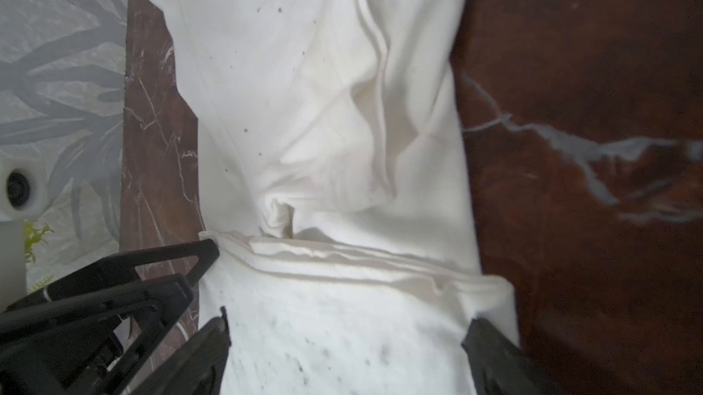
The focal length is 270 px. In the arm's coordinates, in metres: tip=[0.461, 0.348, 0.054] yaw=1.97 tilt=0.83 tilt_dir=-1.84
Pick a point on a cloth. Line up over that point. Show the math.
Cloth: at (281, 86)
Where the gripper would land: (381, 304)
Offset right in the image ~ -0.068 m
Offset up in the image ~ 0.100 m
Image right, in the arm's axes = (cos(yaw), sin(yaw)) = (cos(1.97), sin(1.97)) = (-0.389, 0.921)
Image up, in the arm's axes = (-sin(yaw), cos(yaw)) = (-0.921, -0.389)
Move = offset right * image right + offset up * image up = -0.068 * (-0.389, 0.921) + 0.100 * (-0.921, -0.389) = (-0.066, -0.102) m
Target = tip + move = (0.461, 0.348) + (-0.066, -0.102) = (0.395, 0.246) m
Distance to move = sqrt((-0.066)**2 + (-0.102)**2) = 0.121 m
Lined up before the move (within 0.02 m)? 0.121 >= 0.02, so no
